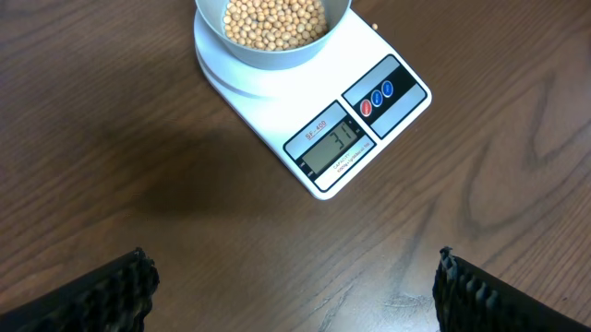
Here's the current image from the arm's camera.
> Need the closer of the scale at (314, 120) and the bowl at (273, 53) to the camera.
bowl
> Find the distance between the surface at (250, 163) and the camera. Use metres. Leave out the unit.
0.279
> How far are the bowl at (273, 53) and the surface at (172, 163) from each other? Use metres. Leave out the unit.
0.140
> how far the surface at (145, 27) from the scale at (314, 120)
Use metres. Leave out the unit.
0.204
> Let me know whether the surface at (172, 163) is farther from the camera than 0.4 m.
Nope.
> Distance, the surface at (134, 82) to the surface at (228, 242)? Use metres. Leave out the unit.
0.182
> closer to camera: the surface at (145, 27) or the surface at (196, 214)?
surface at (196, 214)
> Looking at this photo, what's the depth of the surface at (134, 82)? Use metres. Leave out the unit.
0.292
